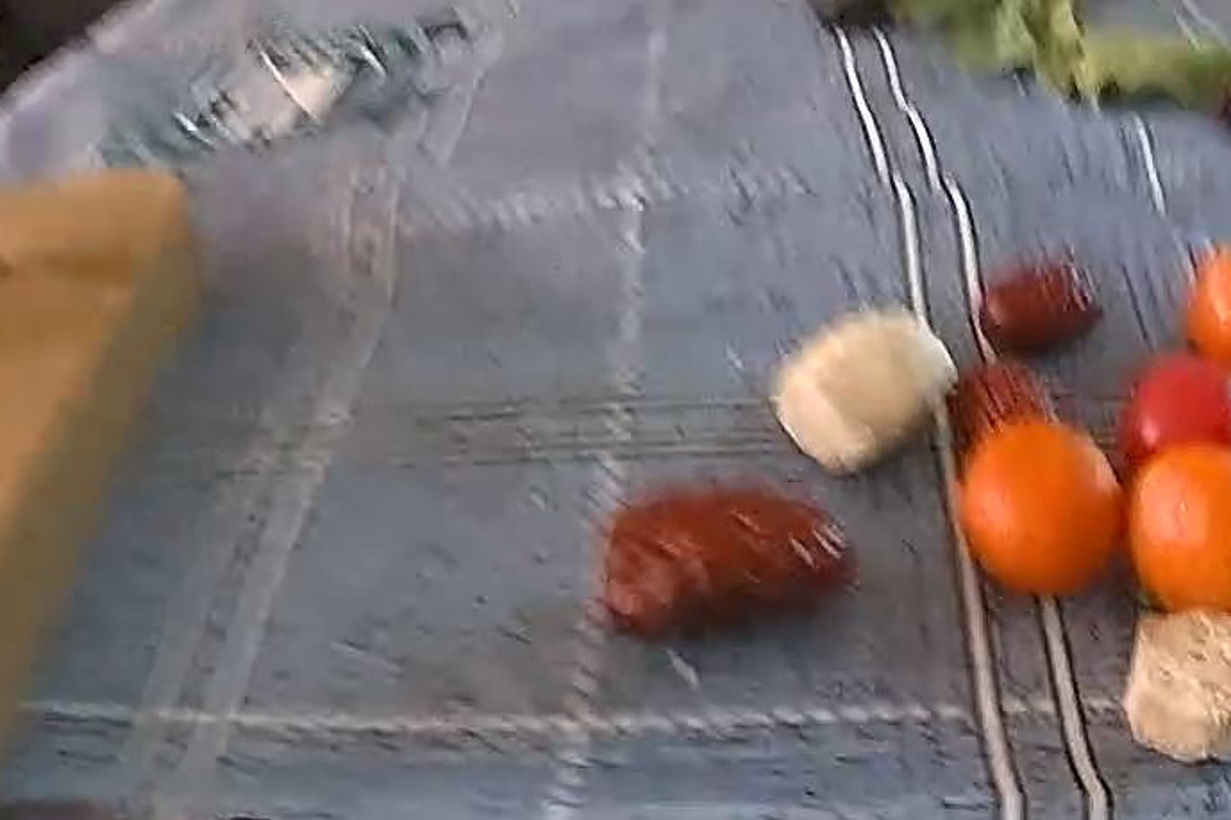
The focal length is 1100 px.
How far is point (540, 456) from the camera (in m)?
0.239
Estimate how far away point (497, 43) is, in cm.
41.2
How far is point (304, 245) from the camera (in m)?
0.307
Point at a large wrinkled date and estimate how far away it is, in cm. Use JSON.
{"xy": [726, 558], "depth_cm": 18.7}
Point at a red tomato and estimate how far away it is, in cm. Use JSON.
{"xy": [1190, 406], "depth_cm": 21.3}
